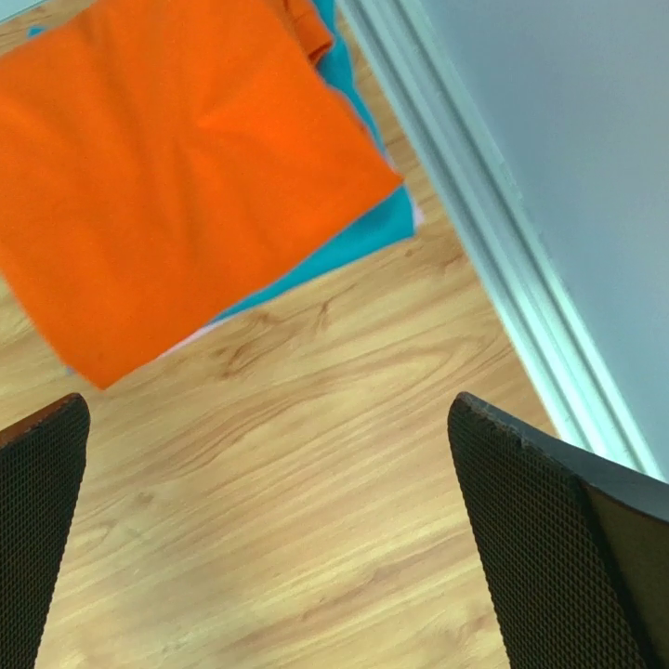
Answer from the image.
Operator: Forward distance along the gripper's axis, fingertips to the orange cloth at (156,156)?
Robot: 214 mm
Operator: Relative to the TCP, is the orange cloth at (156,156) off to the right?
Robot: No
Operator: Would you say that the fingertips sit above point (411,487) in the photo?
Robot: Yes
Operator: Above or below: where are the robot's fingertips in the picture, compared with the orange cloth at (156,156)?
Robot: Below
